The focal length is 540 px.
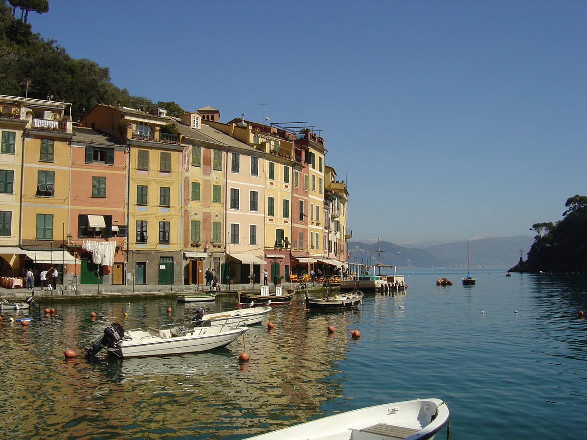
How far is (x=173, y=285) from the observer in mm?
46906

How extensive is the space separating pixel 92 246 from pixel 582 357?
35609 mm

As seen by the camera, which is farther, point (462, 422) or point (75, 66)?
point (75, 66)

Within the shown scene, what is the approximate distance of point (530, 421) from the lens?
14023 millimetres

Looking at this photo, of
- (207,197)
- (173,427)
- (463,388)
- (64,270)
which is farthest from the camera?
(207,197)

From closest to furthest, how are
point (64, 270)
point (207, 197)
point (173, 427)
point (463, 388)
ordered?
point (173, 427)
point (463, 388)
point (64, 270)
point (207, 197)

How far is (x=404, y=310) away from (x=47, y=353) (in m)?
29.8

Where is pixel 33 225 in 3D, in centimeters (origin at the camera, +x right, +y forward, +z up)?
(-2035, 4219, -44)

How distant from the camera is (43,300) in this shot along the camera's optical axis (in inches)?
1454

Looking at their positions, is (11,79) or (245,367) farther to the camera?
(11,79)

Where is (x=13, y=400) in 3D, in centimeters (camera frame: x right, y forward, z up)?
(-773, 1491, -499)

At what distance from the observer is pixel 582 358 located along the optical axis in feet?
73.9

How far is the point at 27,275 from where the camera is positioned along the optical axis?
132 feet

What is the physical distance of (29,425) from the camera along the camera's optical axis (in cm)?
1293

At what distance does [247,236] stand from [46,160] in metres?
19.9

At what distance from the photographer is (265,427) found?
12.9m

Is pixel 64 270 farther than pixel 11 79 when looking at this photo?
No

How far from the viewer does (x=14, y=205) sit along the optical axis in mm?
41750

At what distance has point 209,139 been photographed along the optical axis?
171 ft

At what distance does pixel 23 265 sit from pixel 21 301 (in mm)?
7801

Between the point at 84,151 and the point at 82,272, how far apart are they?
998cm

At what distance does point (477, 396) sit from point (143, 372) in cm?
1091

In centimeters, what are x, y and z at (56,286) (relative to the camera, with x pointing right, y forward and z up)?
(-1797, 4103, -504)
